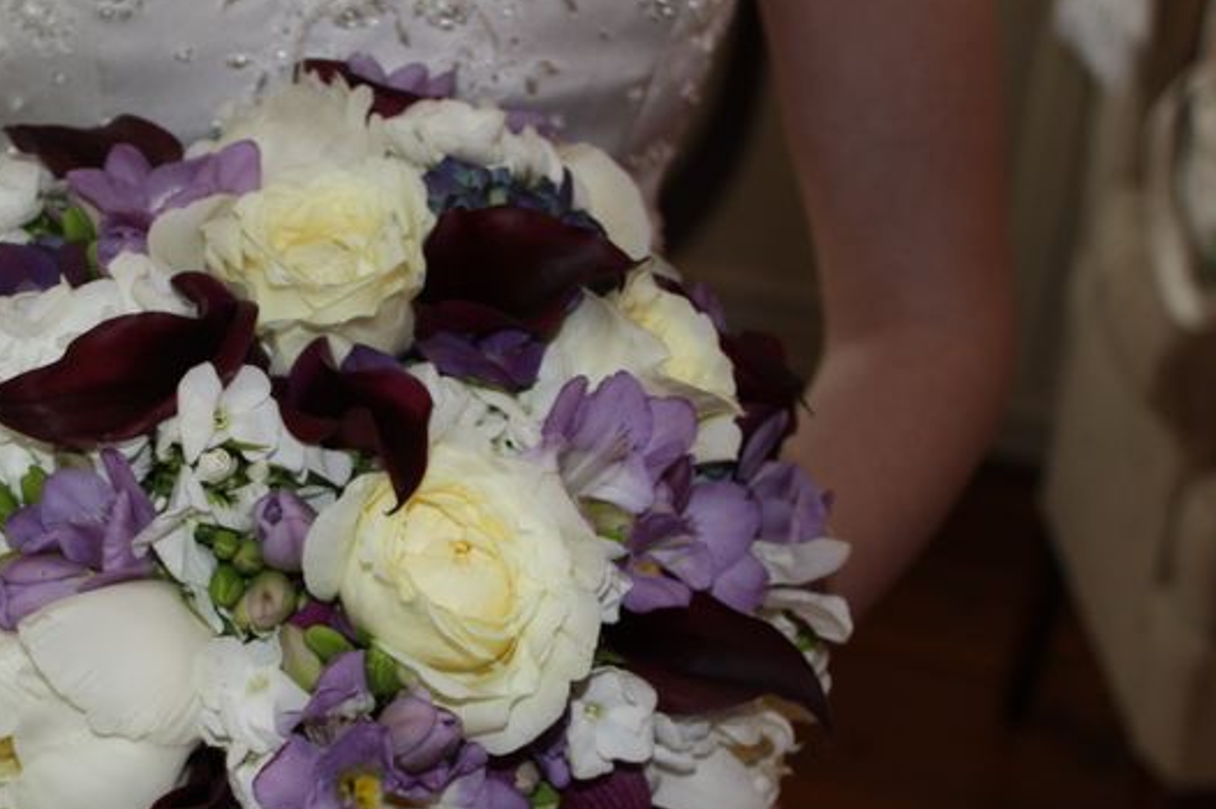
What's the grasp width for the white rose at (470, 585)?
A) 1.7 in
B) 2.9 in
B
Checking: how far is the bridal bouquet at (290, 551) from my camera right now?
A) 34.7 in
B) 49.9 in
A
